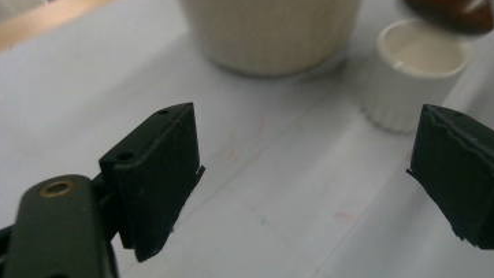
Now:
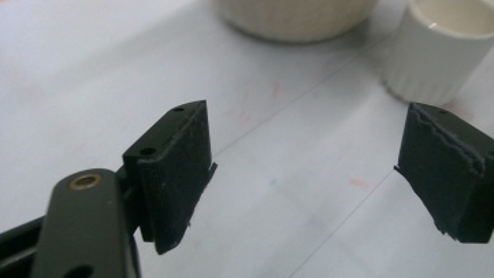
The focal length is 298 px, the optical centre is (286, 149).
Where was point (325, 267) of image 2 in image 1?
out of view
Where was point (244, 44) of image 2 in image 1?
[228, 80]
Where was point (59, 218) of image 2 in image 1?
on the gripper
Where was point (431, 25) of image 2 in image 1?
[399, 64]
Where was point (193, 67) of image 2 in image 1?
hidden
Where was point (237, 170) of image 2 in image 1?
[228, 212]
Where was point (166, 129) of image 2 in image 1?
on the gripper
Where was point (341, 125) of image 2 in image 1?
[324, 157]
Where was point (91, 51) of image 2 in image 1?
[82, 99]
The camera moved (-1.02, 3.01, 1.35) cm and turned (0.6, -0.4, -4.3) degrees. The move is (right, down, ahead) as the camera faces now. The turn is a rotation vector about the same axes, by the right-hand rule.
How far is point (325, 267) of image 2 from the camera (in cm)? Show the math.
Same point in image 1: out of view, so can't triangulate
Depth ≈ 16.8 cm
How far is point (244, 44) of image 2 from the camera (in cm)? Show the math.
Same point in image 1: (228, 80)
Lens distortion: small
With the camera's turn undone = (228, 80) rotated by (-0.6, 0.4, 4.3) degrees = (235, 79)
Shift in y = 79 - 44 = 35 px
Pixels from centre = 79 - 149 = -70 px
Depth = (focal length × move down - pixels from centre × move ahead) / shift = (298 × 3.01 - (-70) × 1.35) / 35 = (896.98 - (-94.5)) / 35 = 991.48 / 35 = 28.3 cm
